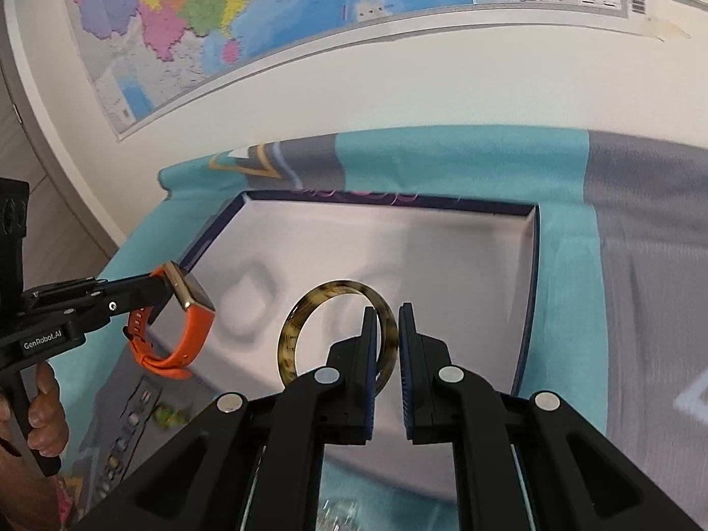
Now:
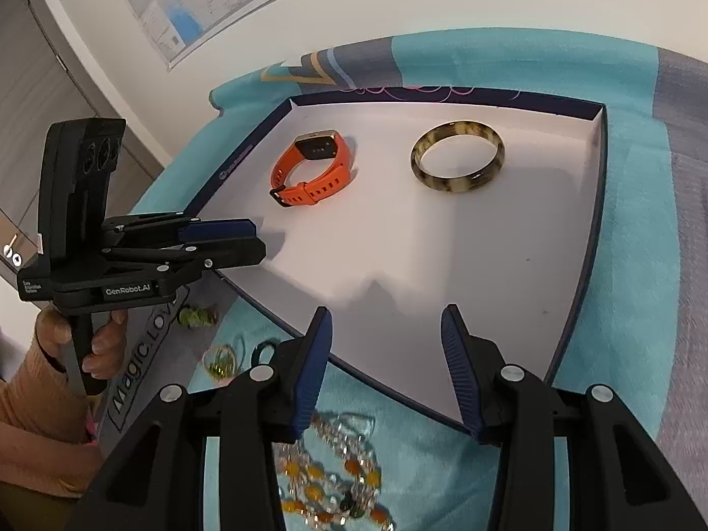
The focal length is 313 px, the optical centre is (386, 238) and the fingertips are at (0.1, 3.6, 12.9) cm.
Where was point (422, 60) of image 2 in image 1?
[364, 158]
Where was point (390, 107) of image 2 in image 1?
[339, 209]
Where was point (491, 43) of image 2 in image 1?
[429, 142]
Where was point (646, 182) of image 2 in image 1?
[575, 270]
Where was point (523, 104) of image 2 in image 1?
[463, 207]
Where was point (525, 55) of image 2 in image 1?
[462, 152]
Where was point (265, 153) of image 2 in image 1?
[221, 249]
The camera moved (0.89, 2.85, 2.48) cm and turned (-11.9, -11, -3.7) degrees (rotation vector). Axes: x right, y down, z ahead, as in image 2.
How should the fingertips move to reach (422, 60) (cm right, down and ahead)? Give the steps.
Same point in image 1: (364, 158)
Lens distortion: too large to triangulate
Estimated depth ≈ 27.7 cm
Right of the camera ≈ 3.6 cm
Down from the camera ≈ -18.0 cm
From the fingertips = (right, down, depth) - fingertips = (3.6, -18.0, 27.7) - (0.1, 3.6, 12.9) = (3.5, -21.6, 14.8) cm
Between the fingers? no
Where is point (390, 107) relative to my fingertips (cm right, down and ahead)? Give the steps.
Same point in image 1: (339, 209)
Lens distortion: too large to triangulate
Estimated depth ≈ 24.5 cm
Right of the camera ≈ 0.3 cm
Down from the camera ≈ -10.9 cm
From the fingertips = (right, down, depth) - fingertips = (0.3, -10.9, 24.5) - (0.1, 3.6, 12.9) = (0.2, -14.5, 11.6) cm
Between the fingers? no
